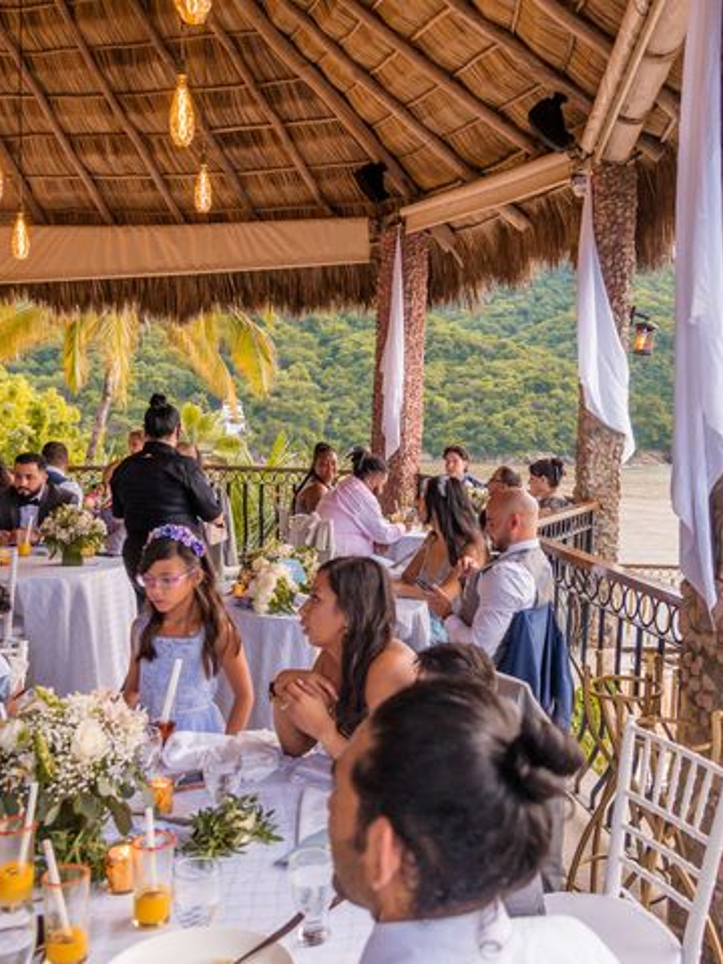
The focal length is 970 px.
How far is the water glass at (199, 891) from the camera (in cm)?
183.6
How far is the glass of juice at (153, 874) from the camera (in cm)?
183.0
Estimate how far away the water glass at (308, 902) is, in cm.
173.9
